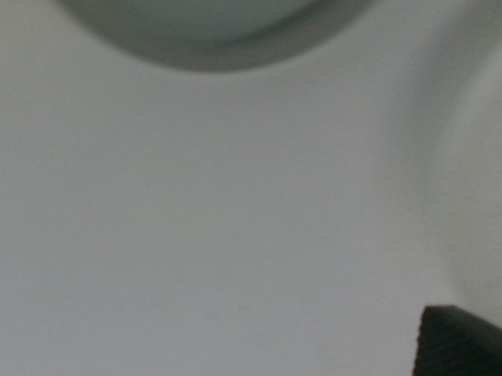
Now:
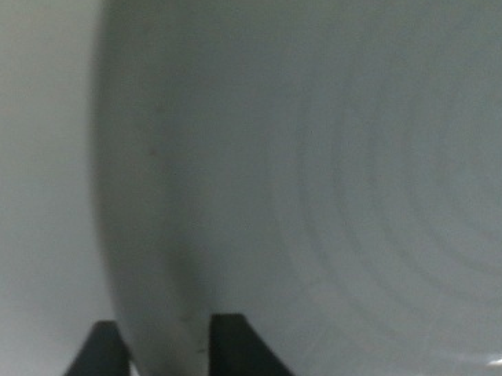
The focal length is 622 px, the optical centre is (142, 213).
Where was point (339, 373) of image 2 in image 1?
on the gripper
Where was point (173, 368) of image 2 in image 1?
out of view
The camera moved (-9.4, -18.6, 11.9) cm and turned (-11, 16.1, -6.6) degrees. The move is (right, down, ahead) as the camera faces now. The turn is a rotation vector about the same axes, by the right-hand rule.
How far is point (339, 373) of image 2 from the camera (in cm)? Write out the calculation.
In image 1: it moves with the camera, so can't triangulate
Depth by eye ≈ 9.1 cm
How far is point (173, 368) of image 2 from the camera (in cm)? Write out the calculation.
In image 1: out of view, so can't triangulate
Depth by eye ≈ 11.9 cm
